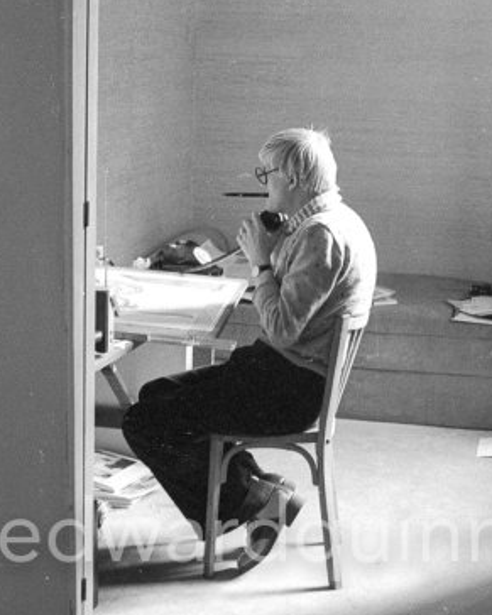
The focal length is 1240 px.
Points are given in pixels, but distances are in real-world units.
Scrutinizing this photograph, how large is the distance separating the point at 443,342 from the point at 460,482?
576 millimetres

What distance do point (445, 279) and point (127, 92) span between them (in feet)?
5.16

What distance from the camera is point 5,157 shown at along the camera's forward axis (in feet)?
5.85

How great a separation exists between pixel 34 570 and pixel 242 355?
4.40 feet

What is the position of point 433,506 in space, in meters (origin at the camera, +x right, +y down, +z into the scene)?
(0.56, 0.59, 3.75)

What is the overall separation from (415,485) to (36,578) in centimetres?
214

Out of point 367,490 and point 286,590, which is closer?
point 286,590

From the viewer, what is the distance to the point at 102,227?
3905 millimetres

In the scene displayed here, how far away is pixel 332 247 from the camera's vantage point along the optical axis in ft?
10.1

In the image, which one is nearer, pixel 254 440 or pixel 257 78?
pixel 254 440

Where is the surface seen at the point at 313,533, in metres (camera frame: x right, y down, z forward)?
(0.19, 0.63, 3.53)

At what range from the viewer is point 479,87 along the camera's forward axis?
16.1 feet

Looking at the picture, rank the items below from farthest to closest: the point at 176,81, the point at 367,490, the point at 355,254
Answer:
the point at 176,81 > the point at 367,490 > the point at 355,254

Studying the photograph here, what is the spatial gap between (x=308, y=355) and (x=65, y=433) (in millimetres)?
1236

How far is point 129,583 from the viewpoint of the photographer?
322cm

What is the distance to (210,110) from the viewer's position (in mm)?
4860

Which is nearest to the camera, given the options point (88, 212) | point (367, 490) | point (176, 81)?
point (88, 212)

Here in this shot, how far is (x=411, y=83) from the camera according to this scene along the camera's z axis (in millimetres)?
4883

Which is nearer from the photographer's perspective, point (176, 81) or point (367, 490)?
point (367, 490)

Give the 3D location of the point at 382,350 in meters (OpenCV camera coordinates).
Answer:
(0.48, 0.15, 4.34)

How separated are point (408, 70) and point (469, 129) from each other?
345 millimetres

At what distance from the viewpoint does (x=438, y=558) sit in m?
3.39

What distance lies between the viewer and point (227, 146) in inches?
191
